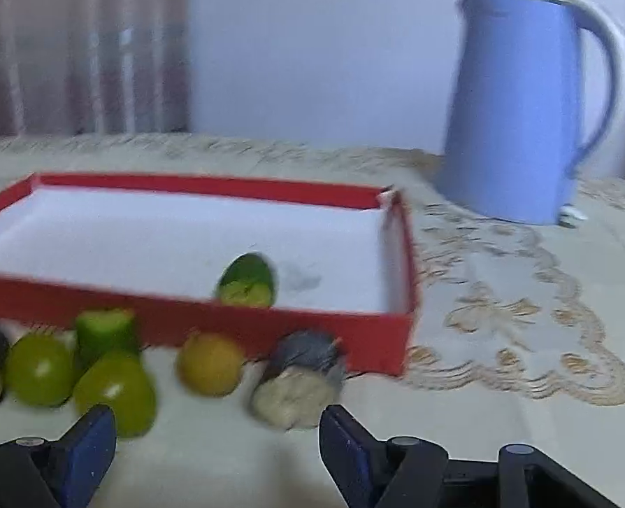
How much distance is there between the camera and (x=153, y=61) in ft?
4.402

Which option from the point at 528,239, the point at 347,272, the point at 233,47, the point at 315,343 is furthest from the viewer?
the point at 233,47

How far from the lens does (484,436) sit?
21.6 cm

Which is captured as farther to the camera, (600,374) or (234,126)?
(234,126)

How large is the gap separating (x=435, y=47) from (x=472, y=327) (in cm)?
93.5

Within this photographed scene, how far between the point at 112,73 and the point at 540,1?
3.669ft

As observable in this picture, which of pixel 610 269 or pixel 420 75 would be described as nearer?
pixel 610 269

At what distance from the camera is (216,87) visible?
1360 mm

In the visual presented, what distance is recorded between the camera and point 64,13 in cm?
104.0

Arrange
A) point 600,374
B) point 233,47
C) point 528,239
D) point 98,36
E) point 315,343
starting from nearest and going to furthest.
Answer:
point 315,343 < point 600,374 < point 528,239 < point 98,36 < point 233,47

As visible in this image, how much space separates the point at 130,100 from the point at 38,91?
31.6 cm

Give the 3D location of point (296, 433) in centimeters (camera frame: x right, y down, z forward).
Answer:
(-0.5, 7.5, 21.1)

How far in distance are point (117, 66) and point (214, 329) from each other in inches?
47.96

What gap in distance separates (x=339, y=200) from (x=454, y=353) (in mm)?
174

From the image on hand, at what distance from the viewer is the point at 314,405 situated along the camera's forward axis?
20.7cm

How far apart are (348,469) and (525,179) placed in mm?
443

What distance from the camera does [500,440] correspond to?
214mm

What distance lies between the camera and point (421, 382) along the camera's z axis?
0.250m

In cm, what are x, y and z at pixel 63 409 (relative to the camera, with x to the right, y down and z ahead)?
(-10.7, 6.8, 20.3)

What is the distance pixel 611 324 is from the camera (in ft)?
1.043

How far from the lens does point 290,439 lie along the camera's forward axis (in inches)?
8.16

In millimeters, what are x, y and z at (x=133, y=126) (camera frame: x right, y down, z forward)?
(-477, -356, 1344)

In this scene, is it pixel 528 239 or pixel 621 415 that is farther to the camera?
pixel 528 239
